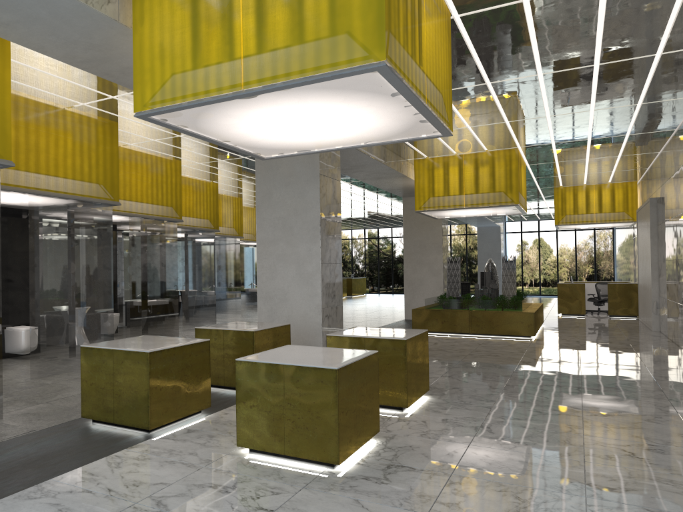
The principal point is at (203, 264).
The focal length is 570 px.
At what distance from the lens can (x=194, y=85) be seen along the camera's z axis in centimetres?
650

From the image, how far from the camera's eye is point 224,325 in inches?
441

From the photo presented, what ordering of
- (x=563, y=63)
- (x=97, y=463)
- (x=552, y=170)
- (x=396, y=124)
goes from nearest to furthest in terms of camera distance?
(x=97, y=463) < (x=396, y=124) < (x=563, y=63) < (x=552, y=170)

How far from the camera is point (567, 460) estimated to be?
6.54 m

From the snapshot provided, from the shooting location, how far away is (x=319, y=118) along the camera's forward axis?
7.24 meters

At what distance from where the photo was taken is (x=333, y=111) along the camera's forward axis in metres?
6.94

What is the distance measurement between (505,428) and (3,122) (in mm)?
8471

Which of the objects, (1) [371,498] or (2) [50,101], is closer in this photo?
(1) [371,498]

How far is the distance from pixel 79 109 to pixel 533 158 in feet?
50.0

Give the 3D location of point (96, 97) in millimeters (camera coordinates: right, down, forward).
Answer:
(-2237, -3519, 11991)

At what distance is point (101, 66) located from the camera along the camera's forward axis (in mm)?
8680

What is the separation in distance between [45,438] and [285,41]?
5794 millimetres

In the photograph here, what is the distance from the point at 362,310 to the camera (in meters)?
30.8

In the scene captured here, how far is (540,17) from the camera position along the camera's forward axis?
8353 mm

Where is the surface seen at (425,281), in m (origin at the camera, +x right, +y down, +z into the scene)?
(9.58, 0.71, 24.58)

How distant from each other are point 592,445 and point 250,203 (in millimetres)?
24643

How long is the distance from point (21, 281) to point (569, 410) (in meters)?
12.5

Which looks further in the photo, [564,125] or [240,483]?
[564,125]

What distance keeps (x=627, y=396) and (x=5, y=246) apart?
1368 cm

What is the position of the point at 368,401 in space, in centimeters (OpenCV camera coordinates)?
(205, 170, 707)

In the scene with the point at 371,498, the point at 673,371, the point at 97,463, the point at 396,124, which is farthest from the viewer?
the point at 673,371

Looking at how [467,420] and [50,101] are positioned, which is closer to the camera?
[467,420]

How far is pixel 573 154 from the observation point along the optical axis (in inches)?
730
